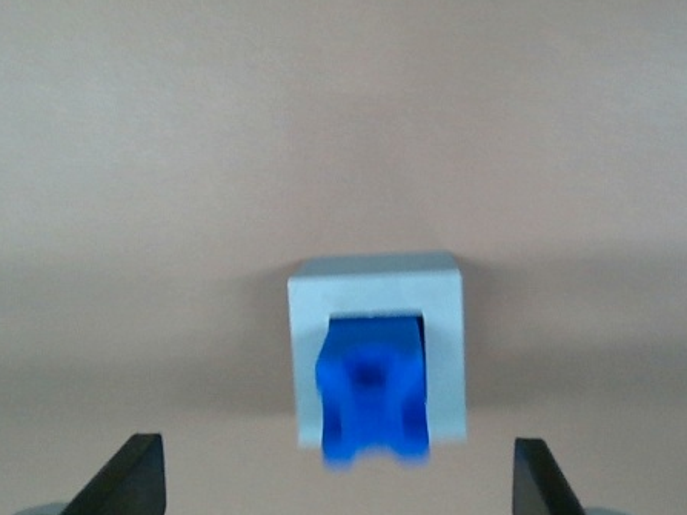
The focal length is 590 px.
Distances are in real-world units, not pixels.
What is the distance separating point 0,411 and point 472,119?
0.381 m

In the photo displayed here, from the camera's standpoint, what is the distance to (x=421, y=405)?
10.52 inches

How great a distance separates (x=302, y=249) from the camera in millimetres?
400

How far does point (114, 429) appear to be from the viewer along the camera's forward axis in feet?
1.400

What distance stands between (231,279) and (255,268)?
0.060 feet

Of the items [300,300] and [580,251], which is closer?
[300,300]

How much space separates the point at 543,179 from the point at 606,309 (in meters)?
0.099

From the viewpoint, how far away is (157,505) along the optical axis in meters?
0.140

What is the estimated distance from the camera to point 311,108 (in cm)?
38.7

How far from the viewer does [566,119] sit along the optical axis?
37.6 cm

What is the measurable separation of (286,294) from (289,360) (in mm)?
46

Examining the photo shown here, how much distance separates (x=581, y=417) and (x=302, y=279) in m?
0.225

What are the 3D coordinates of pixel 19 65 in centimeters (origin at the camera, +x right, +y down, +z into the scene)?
(-21.2, -12.7, 39.7)

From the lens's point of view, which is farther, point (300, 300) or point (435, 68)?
point (435, 68)

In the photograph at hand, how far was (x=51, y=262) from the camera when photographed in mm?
414

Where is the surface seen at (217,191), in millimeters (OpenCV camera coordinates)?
(-83, -44, 399)

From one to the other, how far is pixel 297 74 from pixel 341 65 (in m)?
0.030

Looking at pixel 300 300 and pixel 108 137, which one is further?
pixel 108 137

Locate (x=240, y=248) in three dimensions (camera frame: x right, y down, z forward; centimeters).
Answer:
(-6.8, -0.7, 40.3)

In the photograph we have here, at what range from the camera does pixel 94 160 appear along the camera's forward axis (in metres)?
0.402

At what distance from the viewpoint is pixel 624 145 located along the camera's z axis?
0.375 meters
